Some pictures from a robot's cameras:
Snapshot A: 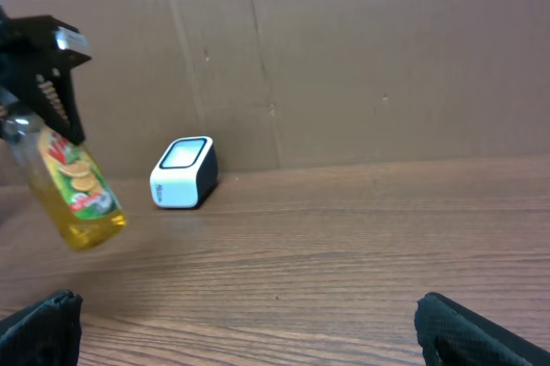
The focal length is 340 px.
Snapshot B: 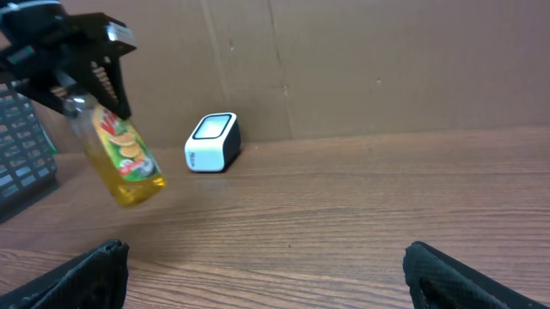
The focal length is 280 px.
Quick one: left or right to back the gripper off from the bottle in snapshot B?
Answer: right
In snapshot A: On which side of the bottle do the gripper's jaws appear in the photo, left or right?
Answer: right
